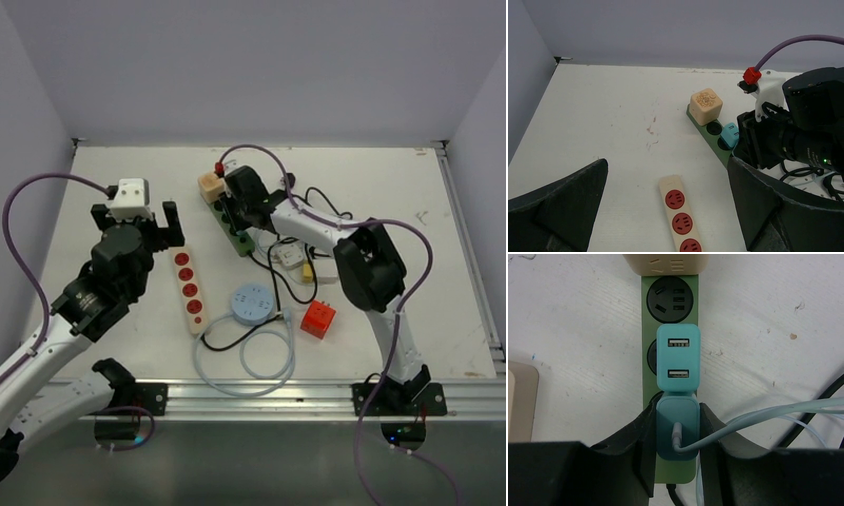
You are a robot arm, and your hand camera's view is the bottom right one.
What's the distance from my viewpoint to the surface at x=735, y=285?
about 18.6 cm

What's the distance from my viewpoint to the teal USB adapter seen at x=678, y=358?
about 12.0 cm

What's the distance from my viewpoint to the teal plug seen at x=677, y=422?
about 12.8 cm

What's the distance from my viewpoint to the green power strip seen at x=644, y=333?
about 16.5 cm

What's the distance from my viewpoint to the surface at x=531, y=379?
about 18.9 cm

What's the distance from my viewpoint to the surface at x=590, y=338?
about 19.2 cm

